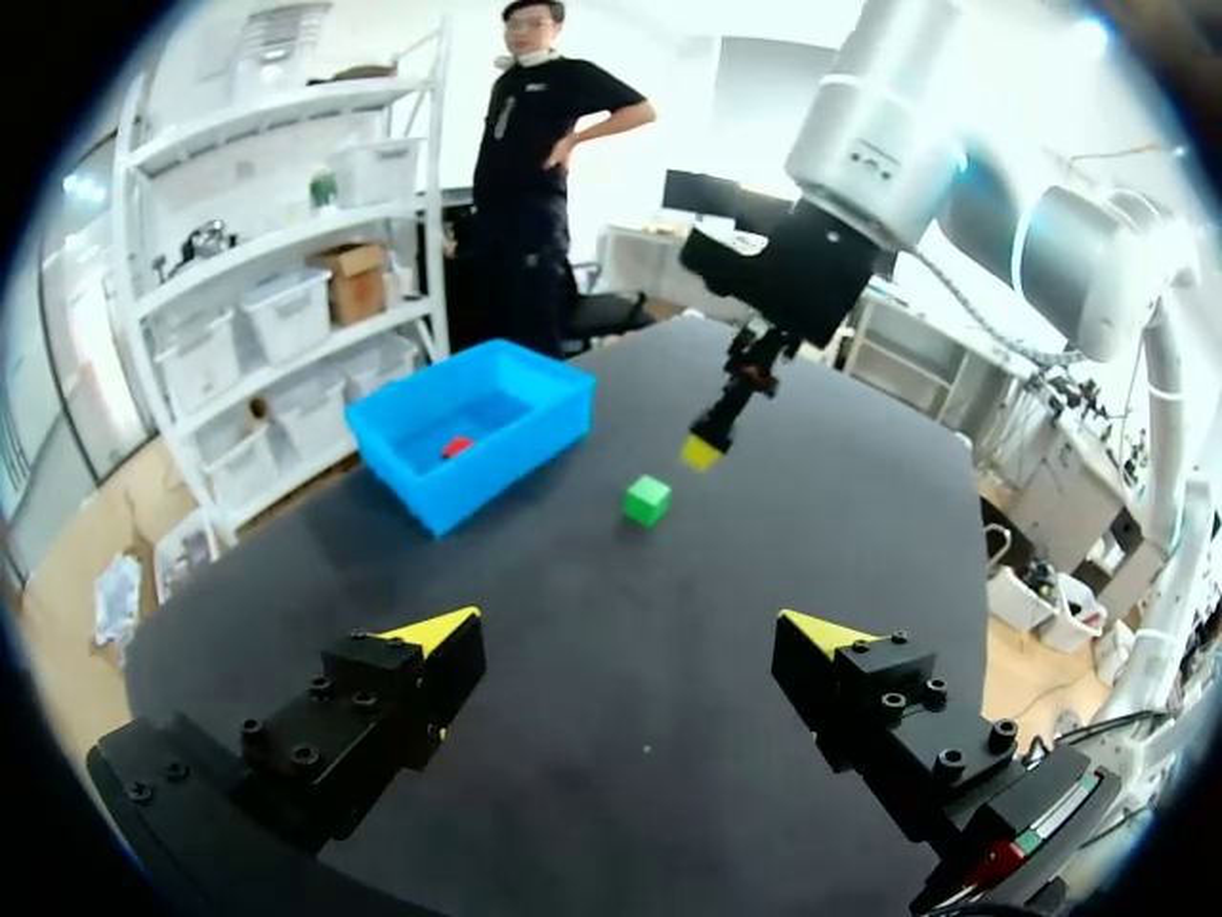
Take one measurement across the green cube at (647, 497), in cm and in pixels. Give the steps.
Physical size ≈ 4.4 cm
Edge pixels: (634, 520), (658, 479)
Apparent size = sqrt((658 - 634)^2 + (520 - 479)^2) = 48 px
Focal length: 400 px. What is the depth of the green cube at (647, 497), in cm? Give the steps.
Distance = focal length * physical size / apparent size = 400 * 4.4 / 48 = 36.7 cm
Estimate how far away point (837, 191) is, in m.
0.146
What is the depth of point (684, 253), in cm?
21.8
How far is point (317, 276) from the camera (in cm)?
86.4
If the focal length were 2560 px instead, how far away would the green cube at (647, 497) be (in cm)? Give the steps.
Distance = focal length * physical size / apparent size = 2560 * 4.4 / 48 = 234.7 cm
